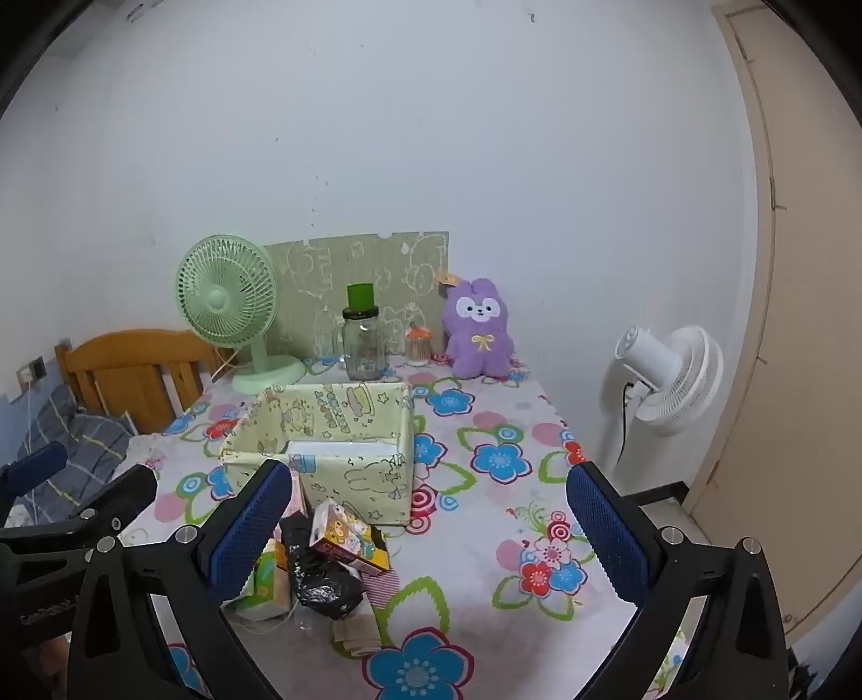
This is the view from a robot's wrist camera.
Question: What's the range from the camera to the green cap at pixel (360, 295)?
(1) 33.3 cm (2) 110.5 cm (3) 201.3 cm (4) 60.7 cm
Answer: (4)

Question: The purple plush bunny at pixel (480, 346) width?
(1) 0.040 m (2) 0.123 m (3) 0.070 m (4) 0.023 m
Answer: (2)

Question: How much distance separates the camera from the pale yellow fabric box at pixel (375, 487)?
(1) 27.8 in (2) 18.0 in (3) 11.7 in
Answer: (3)

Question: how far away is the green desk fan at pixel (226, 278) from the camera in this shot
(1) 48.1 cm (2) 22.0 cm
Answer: (1)

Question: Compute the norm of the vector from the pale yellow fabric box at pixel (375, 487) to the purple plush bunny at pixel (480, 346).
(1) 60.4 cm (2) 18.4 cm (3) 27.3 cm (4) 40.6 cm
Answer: (4)

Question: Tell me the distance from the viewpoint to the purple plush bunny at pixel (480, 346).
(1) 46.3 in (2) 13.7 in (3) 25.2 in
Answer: (3)

